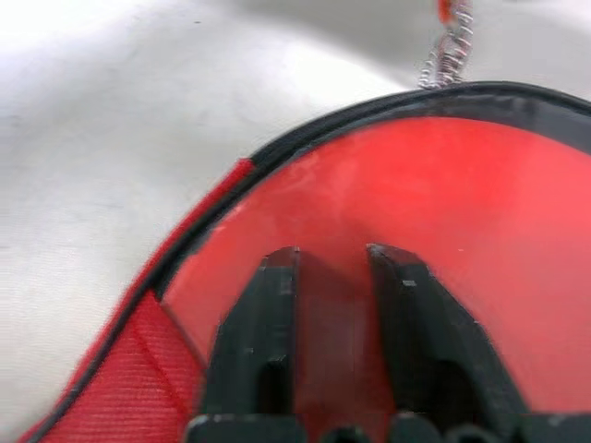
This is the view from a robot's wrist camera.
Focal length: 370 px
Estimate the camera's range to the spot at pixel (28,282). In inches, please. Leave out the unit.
4.6
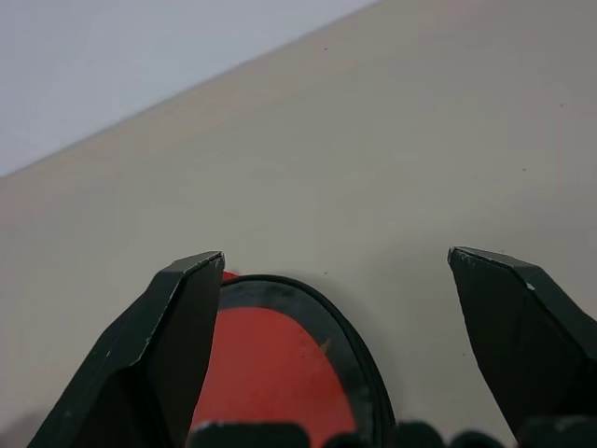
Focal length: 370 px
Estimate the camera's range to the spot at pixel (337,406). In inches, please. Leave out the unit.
6.0
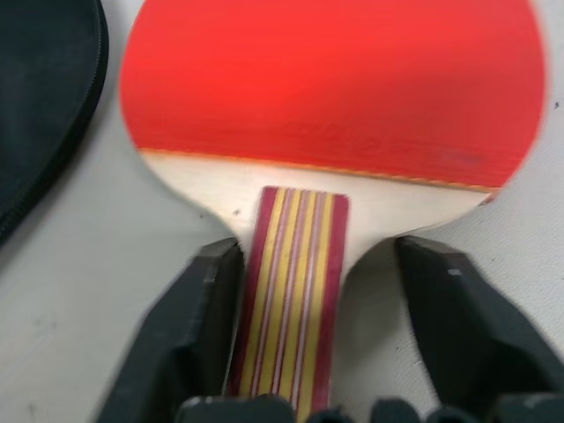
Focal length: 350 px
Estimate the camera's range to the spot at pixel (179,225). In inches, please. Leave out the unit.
4.4
